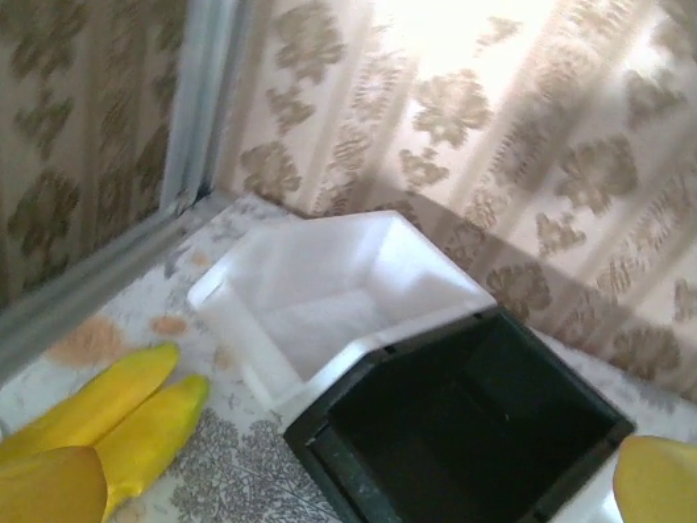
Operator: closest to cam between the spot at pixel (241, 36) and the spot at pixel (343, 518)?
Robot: the spot at pixel (343, 518)
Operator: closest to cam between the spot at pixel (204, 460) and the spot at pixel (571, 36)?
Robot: the spot at pixel (204, 460)
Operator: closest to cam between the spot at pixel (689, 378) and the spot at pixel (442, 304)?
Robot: the spot at pixel (442, 304)
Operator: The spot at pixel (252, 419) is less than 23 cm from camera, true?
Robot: no
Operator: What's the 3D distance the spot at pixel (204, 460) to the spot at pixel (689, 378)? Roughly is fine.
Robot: 48 cm
